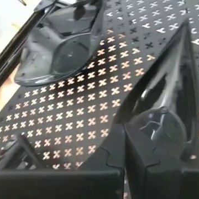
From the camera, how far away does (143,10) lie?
17.0cm

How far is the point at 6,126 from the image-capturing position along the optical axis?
19.5 centimetres

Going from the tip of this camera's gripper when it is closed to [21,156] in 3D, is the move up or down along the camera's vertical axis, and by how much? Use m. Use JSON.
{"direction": "down", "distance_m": 0.028}

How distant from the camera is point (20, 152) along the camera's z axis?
0.498 ft

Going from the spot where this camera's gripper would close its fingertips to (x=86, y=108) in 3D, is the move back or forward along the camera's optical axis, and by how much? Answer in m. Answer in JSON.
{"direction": "forward", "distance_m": 0.049}

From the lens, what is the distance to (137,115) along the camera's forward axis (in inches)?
4.46

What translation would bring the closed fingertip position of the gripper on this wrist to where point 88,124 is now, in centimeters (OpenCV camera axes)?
(-2.4, 0.1, 4.1)

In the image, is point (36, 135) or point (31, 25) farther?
point (31, 25)

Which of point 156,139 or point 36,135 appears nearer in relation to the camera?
point 156,139

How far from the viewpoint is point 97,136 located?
141 millimetres

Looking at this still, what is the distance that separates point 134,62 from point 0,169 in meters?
0.144

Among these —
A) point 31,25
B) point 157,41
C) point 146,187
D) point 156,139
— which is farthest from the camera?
point 31,25

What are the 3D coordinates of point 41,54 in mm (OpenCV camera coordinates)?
(-54, -43, 170)

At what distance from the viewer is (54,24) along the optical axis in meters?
0.172

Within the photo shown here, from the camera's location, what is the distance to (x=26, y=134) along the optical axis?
17.8cm

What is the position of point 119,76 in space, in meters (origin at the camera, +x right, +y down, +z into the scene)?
(0.017, -0.020, 0.154)

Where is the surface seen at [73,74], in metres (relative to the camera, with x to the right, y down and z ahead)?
(-0.021, -0.021, 0.149)

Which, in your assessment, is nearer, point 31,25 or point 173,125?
point 173,125

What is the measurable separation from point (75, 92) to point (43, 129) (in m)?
0.046

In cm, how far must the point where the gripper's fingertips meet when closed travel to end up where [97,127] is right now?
4.0

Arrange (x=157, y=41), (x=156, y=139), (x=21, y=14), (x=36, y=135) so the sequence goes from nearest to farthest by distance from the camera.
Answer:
(x=156, y=139)
(x=157, y=41)
(x=36, y=135)
(x=21, y=14)

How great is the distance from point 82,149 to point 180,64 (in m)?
0.095

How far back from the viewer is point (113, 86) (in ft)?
0.500

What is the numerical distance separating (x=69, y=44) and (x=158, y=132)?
10.9cm

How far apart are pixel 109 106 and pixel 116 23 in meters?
0.089

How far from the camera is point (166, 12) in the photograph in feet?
0.513

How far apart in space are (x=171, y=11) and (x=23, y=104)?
0.563 ft
